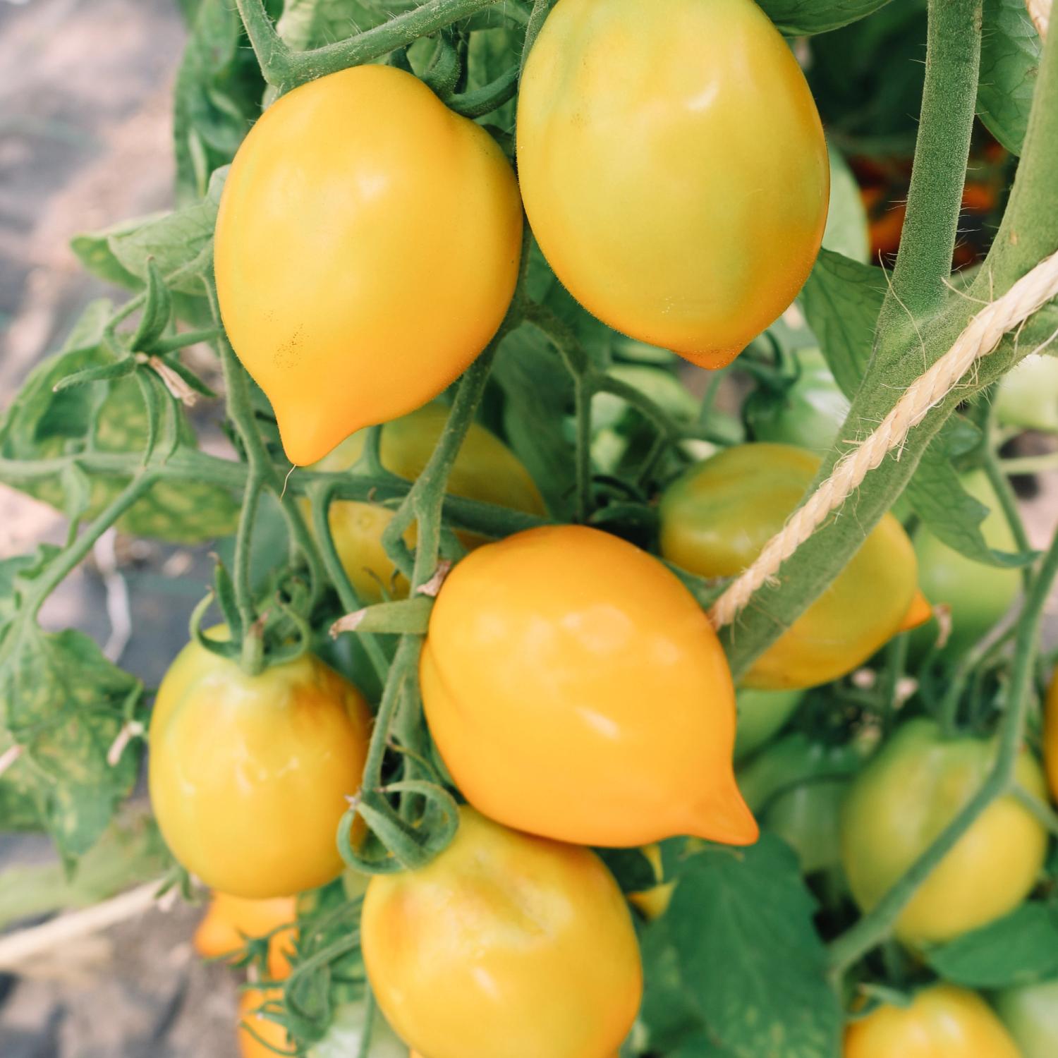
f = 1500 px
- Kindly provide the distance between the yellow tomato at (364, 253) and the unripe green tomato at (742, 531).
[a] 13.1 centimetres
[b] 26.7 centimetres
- a
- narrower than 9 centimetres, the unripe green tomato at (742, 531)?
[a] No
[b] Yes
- b
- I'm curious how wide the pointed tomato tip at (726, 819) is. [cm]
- 1.3 centimetres.
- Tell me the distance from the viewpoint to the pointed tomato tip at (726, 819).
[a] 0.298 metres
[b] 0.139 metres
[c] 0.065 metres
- a
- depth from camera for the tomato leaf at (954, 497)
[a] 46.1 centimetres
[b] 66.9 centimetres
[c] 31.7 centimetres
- c
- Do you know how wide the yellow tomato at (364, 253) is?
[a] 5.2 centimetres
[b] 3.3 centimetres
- a
